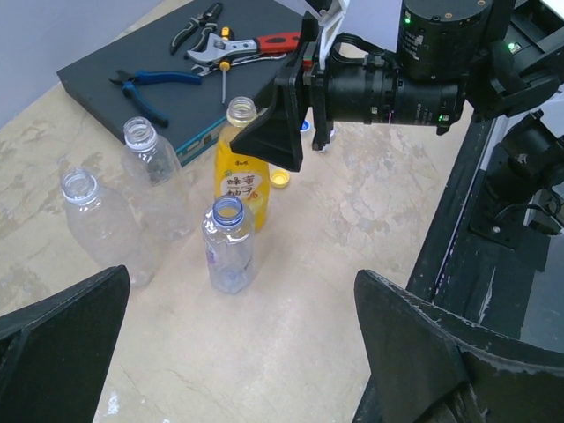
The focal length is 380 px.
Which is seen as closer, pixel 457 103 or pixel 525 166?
pixel 457 103

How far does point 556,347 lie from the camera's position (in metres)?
0.498

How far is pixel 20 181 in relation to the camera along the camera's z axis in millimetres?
568

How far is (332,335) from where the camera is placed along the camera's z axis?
1.604 feet

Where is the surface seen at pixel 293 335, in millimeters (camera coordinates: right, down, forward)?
(14, 157, 484)

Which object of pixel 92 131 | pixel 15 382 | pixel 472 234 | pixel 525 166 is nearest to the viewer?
pixel 15 382

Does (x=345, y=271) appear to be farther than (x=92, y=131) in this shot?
No

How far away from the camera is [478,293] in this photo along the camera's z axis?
1.734ft

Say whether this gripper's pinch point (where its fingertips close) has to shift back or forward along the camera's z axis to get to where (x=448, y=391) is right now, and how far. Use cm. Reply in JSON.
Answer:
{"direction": "back", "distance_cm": 6.9}

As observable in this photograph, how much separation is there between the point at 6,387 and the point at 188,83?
63.4 centimetres

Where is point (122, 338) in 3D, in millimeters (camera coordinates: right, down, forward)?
(-201, 159, 462)

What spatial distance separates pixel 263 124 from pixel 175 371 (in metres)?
0.311

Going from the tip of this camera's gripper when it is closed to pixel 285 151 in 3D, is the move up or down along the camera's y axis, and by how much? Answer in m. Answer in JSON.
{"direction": "up", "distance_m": 0.083}

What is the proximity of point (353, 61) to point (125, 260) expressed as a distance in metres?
0.320

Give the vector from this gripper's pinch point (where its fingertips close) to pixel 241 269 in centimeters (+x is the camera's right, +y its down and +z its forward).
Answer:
(-3.2, 4.2, 29.4)

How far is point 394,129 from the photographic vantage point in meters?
0.682

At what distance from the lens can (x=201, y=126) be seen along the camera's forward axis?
1.955 ft

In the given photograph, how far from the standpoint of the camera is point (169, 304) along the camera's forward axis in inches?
19.28

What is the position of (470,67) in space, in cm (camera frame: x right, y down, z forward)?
(14.5, -11.1, 30.1)

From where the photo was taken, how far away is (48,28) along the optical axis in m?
0.624

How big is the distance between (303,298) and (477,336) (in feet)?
1.424

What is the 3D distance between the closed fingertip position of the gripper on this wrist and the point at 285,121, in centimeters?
21.6

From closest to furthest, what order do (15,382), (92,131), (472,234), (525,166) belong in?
1. (15,382)
2. (525,166)
3. (472,234)
4. (92,131)

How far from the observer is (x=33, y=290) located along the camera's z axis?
0.483m

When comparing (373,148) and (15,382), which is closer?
(15,382)

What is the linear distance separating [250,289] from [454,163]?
0.405 meters

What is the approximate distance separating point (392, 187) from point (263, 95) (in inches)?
11.38
